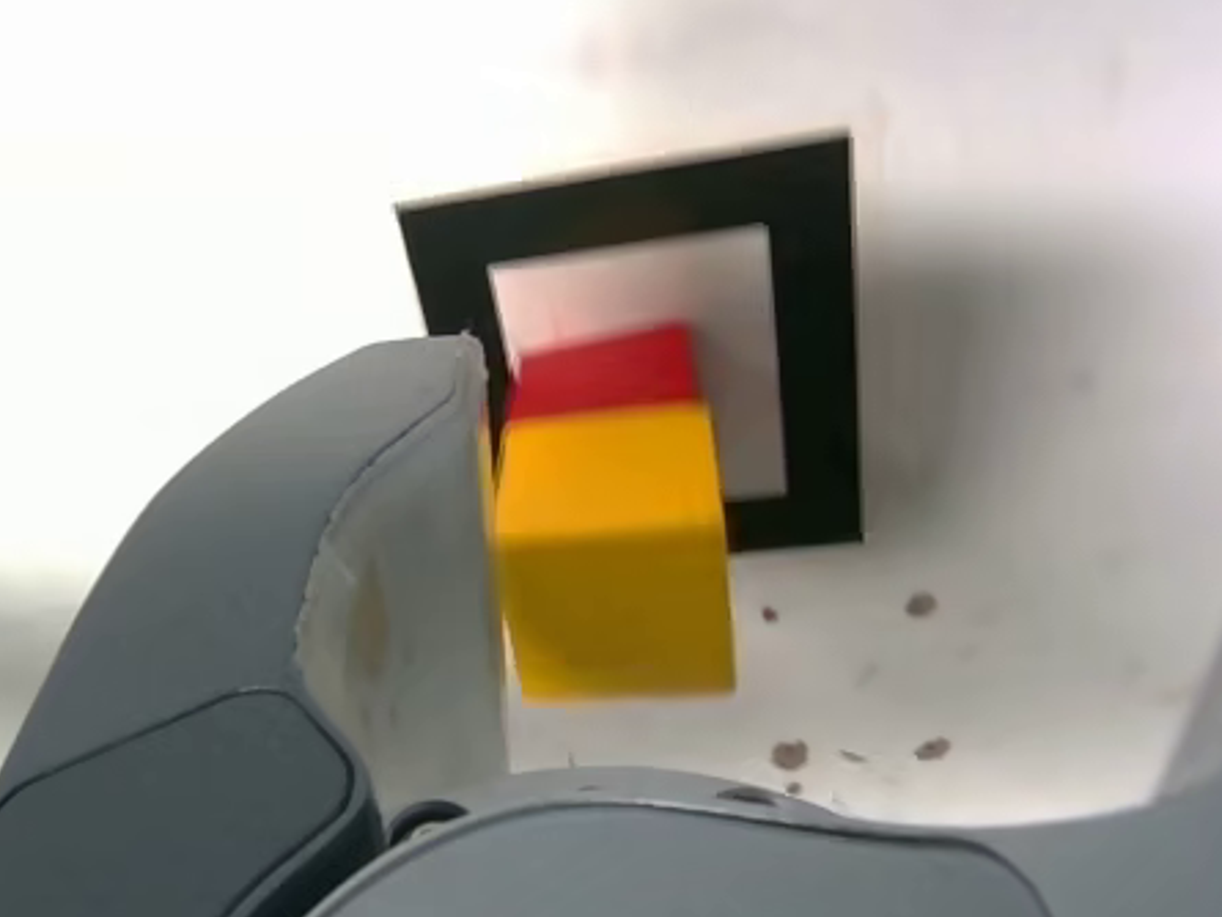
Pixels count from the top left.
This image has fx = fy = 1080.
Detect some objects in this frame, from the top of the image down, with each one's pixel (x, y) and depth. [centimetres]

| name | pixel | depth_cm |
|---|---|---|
| red block | [657, 363] | 23.3 |
| yellow block | [613, 553] | 18.7 |

